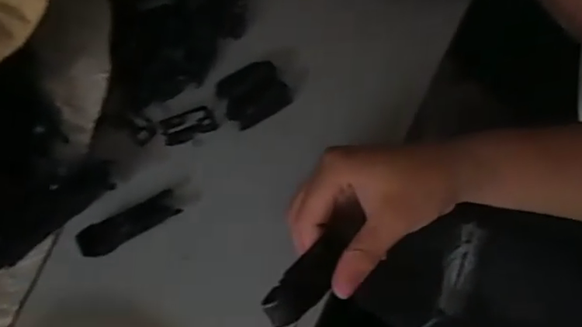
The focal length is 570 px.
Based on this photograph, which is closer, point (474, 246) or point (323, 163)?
point (323, 163)

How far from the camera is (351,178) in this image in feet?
1.084

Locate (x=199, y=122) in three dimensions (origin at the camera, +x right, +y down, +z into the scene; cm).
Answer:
(-6.9, -3.1, 43.0)

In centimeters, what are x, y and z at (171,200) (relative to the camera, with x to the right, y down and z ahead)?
(-8.1, 2.5, 39.0)

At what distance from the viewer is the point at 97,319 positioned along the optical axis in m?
0.357

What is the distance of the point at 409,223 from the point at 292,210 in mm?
68

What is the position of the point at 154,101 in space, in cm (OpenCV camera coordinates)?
(-10.5, -4.7, 43.9)

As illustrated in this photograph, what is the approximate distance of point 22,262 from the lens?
0.373 m

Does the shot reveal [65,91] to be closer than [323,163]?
No

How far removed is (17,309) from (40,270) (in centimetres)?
2.7

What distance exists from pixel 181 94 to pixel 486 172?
23.4 cm

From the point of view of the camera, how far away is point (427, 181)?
32.8 cm

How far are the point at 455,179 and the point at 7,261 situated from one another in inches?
11.40

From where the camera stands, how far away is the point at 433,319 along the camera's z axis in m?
0.479

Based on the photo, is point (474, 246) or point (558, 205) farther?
point (474, 246)

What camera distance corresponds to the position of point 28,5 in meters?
0.299

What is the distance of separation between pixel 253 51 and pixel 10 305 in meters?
0.252

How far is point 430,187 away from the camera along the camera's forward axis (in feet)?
1.077

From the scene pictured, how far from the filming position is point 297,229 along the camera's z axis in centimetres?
33.6

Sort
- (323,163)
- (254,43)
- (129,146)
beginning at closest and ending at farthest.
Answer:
(323,163), (129,146), (254,43)

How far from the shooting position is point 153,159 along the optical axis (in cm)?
41.2

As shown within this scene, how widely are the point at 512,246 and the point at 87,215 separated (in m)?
0.334

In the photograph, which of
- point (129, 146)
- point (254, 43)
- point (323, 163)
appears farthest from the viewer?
point (254, 43)
